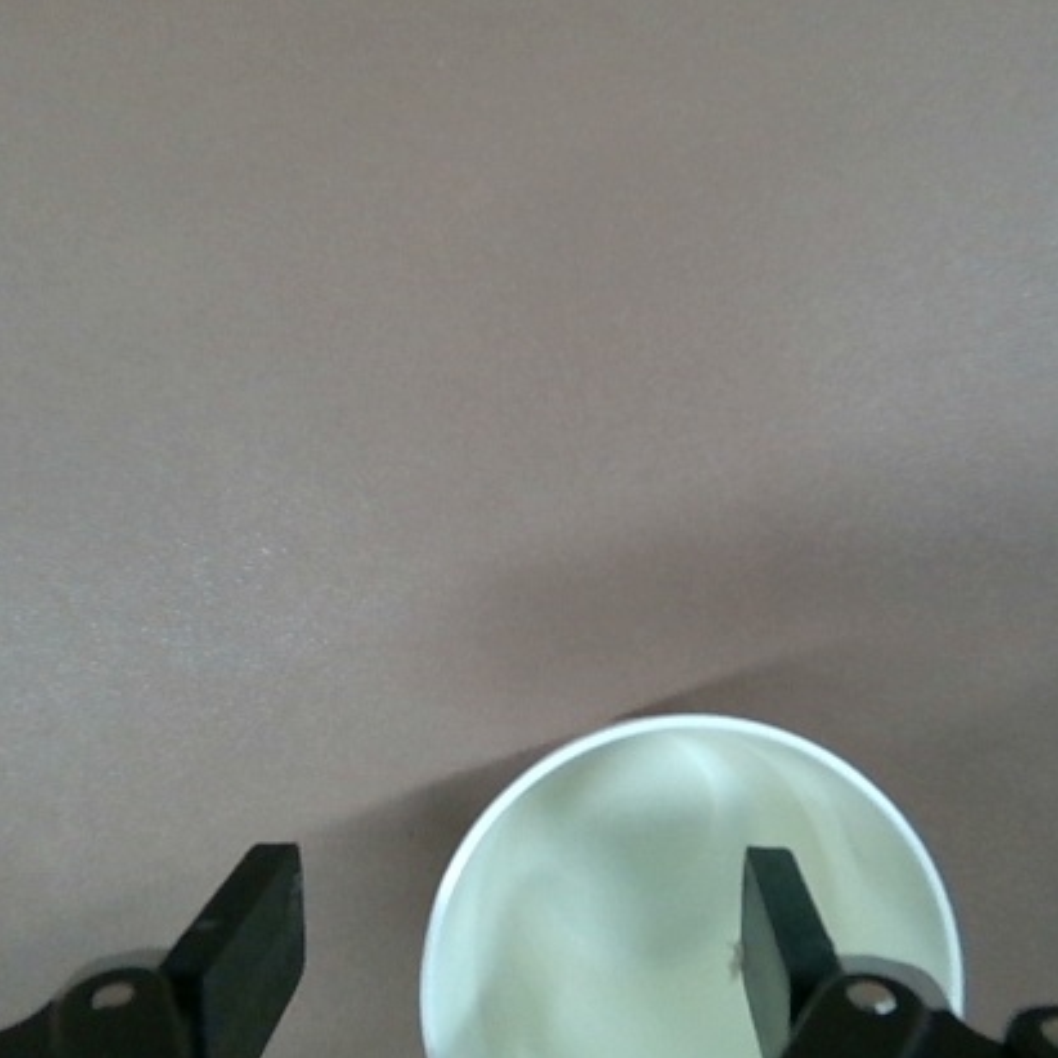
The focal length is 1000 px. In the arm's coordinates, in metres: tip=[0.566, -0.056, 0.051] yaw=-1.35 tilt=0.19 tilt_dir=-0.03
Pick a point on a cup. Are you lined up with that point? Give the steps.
Cup: pixel (583, 994)
Going straight down, the gripper lands at: (523, 861)
Error right in the image ≈ 0.012 m
Error up in the image ≈ -0.025 m
Image right, in the arm's axes = (cos(yaw), sin(yaw)) = (cos(-1.35), sin(-1.35)) = (0.219, -0.976)
Image up, in the arm's axes = (-sin(yaw), cos(yaw)) = (0.976, 0.219)
Move = error right × image right + error up × image up = 0.012 × (0.219, -0.976) + (-0.025) × (0.976, 0.219) = (-0.022, -0.017) m
New position = tip + move = (0.566, -0.056) + (-0.022, -0.017) = (0.544, -0.073) m
Length of the move = √((-0.022)² + (-0.017)²) = 0.028 m
Lined up (within 0.02 m)? 0.028 ≥ 0.02, so no
